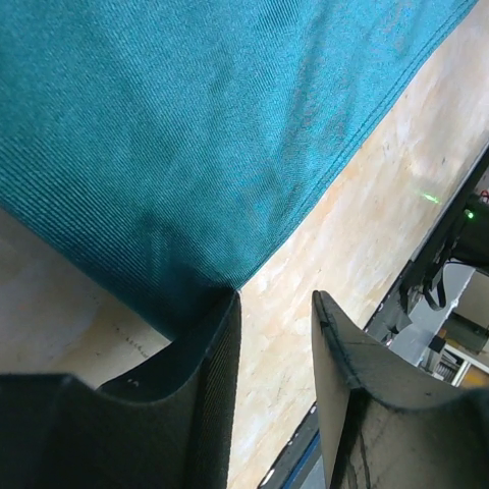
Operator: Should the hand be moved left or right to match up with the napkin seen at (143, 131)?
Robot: left
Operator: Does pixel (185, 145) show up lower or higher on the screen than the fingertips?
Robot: higher
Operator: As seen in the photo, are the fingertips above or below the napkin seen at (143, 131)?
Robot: below
